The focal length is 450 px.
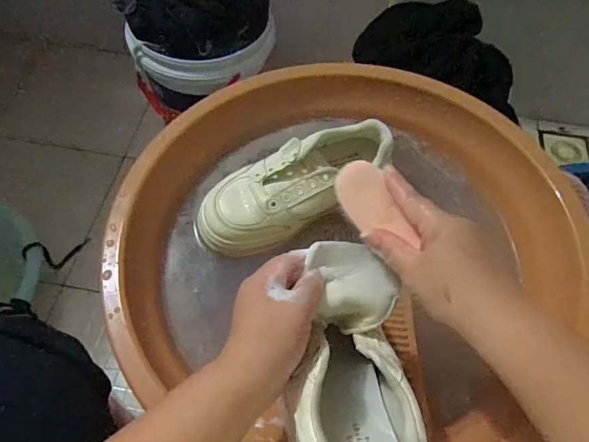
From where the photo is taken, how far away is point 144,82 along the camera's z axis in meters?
0.89

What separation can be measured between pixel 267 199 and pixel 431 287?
24.4 cm

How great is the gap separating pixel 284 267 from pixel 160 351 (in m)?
0.17

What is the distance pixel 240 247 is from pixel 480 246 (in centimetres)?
28.3

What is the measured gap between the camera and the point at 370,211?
1.162ft

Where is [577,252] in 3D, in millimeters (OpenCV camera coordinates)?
(286, 32, 451)

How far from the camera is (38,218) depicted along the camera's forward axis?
103.9cm

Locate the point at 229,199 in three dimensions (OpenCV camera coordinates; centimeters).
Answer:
(-7.2, -2.4, 50.7)

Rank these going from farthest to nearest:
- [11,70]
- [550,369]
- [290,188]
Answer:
[11,70]
[290,188]
[550,369]

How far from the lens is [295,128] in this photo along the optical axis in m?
0.60

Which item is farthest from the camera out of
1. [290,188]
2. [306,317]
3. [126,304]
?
[290,188]

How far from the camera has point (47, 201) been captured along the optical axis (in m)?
1.05

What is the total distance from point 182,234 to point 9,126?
2.307 feet

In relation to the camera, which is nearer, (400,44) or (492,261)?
(492,261)

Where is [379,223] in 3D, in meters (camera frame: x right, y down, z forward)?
(0.066, 0.002, 0.350)

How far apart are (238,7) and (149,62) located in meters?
0.18

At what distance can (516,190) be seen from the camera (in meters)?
0.53

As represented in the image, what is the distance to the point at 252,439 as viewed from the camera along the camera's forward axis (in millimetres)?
377

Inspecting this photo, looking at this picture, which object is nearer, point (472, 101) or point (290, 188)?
point (290, 188)

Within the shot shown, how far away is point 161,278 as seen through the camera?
0.49 m

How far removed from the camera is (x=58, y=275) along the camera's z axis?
2.762ft

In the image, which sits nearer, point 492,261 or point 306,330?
point 492,261

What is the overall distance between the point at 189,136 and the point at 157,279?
0.566ft
